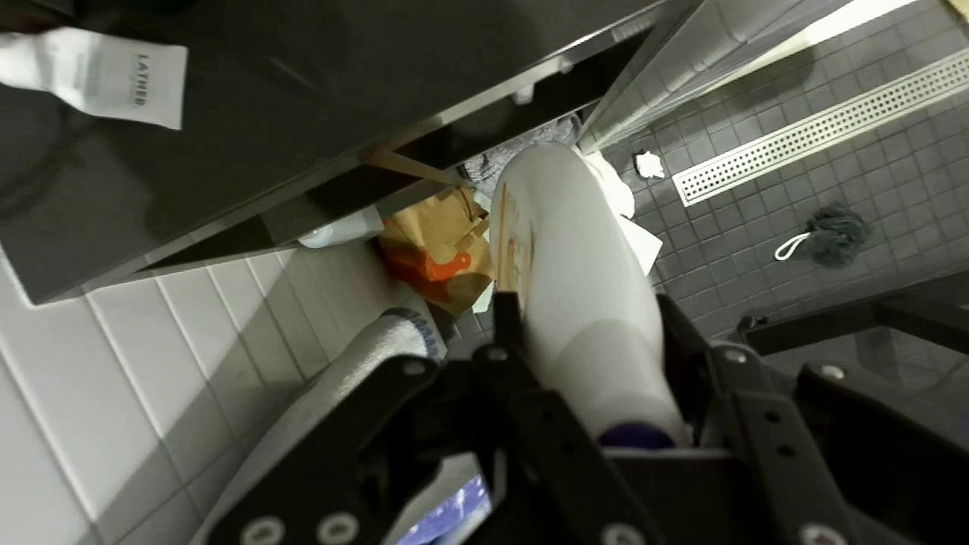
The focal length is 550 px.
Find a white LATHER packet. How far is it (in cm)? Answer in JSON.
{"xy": [132, 80], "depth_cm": 32.2}
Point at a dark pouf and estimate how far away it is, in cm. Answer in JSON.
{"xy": [836, 235], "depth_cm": 119.2}
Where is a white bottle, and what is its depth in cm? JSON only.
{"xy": [586, 249], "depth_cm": 15.7}
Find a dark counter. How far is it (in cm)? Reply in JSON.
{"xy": [341, 89], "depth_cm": 31.9}
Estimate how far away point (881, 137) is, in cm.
117.1
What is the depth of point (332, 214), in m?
0.638
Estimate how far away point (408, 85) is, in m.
0.314
